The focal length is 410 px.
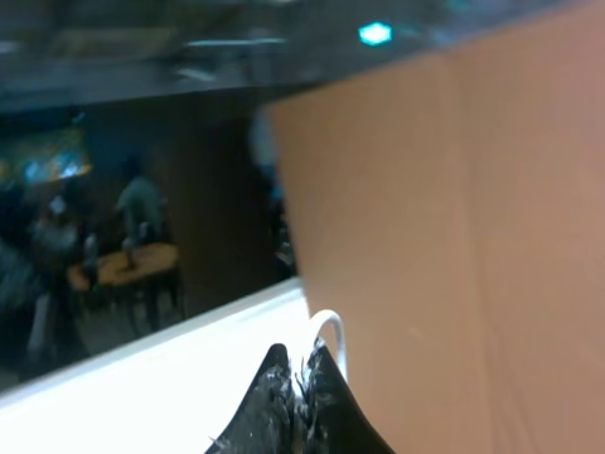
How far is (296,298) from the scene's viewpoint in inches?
35.88

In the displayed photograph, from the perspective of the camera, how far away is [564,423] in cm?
51.6

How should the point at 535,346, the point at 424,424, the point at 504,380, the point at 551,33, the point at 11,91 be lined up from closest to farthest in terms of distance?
the point at 551,33 → the point at 535,346 → the point at 504,380 → the point at 424,424 → the point at 11,91

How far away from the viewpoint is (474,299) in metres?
0.564

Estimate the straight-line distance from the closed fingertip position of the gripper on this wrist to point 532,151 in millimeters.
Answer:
446

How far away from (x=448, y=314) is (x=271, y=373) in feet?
1.931

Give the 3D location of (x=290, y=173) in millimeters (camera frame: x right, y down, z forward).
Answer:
(-25, -108, 827)

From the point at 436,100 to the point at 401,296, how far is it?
316 mm

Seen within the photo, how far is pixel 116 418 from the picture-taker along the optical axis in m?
0.697

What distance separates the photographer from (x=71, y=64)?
298.3cm

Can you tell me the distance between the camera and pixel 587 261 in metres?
0.438

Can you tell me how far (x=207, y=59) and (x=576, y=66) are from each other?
3.587 m

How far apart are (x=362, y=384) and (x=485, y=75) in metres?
0.622

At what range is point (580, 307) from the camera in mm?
460

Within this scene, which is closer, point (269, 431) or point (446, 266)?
point (269, 431)

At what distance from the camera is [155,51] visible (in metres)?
3.286

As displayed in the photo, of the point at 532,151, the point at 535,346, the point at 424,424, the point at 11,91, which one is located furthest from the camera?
the point at 11,91

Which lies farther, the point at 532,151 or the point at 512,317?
the point at 512,317

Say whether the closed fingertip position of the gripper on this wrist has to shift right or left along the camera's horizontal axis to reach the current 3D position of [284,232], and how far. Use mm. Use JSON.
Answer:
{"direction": "left", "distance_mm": 38}

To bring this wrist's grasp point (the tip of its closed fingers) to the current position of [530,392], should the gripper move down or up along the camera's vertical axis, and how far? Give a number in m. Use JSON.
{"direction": "down", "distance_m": 0.181}

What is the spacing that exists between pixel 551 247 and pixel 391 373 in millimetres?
399

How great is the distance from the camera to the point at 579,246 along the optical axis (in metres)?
0.441

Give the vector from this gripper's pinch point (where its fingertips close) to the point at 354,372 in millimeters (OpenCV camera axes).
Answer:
(111, 266, 755)

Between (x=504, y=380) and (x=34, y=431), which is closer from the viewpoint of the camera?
(x=504, y=380)

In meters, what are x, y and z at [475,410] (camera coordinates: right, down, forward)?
(0.259, 0.275, 0.621)

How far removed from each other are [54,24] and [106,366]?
10.009 ft

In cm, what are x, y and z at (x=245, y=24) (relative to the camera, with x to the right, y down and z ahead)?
(-46.6, -163.5, 327.0)
